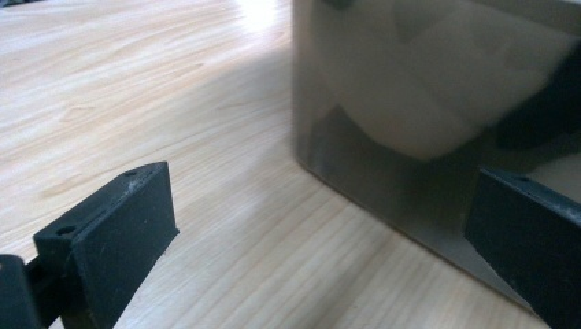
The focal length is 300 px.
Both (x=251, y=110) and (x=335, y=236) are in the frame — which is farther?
(x=251, y=110)

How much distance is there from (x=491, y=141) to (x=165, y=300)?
147 mm

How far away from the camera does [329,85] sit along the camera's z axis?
0.500 feet

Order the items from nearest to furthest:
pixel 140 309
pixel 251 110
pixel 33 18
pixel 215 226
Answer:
pixel 140 309
pixel 215 226
pixel 251 110
pixel 33 18

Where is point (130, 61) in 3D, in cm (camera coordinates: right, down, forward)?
(-13.6, -8.8, 25.1)

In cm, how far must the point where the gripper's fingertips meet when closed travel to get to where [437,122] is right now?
5.5

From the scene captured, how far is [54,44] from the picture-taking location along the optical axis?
0.840 feet

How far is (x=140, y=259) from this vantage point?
0.242 ft

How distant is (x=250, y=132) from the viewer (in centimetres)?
20.9

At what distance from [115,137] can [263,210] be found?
0.365 feet

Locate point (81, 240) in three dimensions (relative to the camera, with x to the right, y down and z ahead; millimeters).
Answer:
(-39, 14, 56)

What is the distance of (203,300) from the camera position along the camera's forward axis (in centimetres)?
13.6

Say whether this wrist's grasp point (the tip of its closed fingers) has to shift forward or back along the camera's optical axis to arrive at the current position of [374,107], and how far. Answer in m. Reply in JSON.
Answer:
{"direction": "forward", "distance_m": 0.032}

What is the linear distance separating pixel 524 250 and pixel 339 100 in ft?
0.34

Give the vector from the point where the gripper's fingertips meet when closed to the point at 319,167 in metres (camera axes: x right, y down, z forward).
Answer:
(0.008, 0.000, 0.071)

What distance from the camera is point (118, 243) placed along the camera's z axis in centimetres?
6.6

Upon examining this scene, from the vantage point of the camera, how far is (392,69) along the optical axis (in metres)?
0.13

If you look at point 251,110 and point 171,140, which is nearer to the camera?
point 171,140

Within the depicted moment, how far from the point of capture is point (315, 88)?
15.8 centimetres

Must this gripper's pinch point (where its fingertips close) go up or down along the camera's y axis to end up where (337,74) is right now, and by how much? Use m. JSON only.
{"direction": "up", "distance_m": 0.046}

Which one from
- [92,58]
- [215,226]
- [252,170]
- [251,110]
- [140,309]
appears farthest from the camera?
[92,58]

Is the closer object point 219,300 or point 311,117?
point 219,300

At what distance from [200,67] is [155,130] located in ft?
0.27

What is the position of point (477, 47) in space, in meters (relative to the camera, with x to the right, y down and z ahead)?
(0.068, -0.043, 0.107)

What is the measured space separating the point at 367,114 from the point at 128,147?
14.9 centimetres

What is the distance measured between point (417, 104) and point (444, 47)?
26 mm

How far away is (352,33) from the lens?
0.430ft
